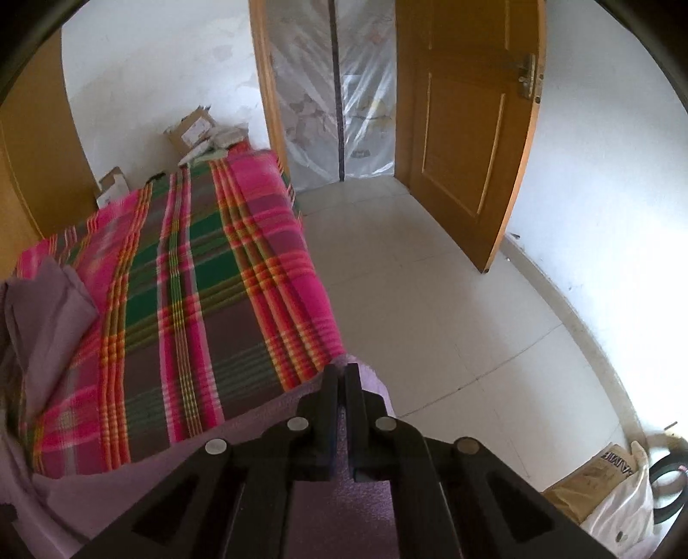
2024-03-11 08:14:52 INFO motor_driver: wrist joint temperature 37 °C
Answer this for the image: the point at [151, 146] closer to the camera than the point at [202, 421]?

No.

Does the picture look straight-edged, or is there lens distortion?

Wide-angle distortion, with dark curved corners

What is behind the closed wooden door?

The door is actually open; plastic sheeting is visible beyond it.

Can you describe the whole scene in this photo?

A room with white walls and a pale tiled floor is seen past a dark two-jawed gripper. A brightly checked cloth covers a large surface on the left, with plain purplish-grey fabric around its near end. A wooden door stands open toward the back, with clear plastic sheeting beyond the doorway, and bags sit on the floor at the lower right.

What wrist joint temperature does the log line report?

37 °C

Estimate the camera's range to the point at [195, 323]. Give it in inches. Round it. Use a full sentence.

In this image, the depth of the point at [195, 323] is roughly 7 in.

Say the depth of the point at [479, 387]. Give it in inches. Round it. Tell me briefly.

The depth of the point at [479, 387] is 32 in.

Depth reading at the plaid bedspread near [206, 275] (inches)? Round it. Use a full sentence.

The picture puts the plaid bedspread near [206, 275] at a depth of 8 in.

